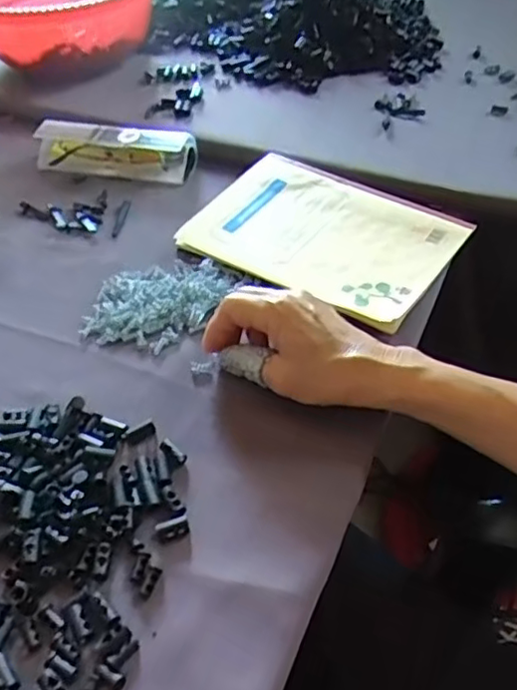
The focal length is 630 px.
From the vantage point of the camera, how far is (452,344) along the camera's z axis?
659mm

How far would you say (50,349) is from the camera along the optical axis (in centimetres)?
47.3

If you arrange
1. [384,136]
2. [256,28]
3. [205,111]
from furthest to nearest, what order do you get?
[256,28]
[205,111]
[384,136]

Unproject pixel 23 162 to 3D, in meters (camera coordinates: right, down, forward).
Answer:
(-0.238, -0.186, 0.669)

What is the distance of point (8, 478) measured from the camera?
1.268 ft

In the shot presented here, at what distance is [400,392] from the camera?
14.61 inches

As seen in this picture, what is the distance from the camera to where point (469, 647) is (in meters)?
0.42

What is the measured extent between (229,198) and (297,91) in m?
0.22

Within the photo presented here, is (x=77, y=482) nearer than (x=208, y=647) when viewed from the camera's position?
No

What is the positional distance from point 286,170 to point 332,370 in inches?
10.76

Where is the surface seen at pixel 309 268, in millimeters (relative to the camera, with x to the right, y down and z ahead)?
(41, -60, 499)

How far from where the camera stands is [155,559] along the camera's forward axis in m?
0.34

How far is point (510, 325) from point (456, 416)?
0.30 metres

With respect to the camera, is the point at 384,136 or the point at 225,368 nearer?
the point at 225,368

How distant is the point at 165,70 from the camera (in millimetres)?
759

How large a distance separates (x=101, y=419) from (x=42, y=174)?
1.096ft

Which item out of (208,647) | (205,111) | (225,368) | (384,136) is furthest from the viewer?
(205,111)

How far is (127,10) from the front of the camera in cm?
78.3

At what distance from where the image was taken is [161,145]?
0.61 m

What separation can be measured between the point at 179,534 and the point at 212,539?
18 mm

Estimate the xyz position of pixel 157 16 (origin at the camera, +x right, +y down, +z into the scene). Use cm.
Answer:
(-12.8, -42.2, 83.6)

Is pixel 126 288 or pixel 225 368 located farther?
pixel 126 288
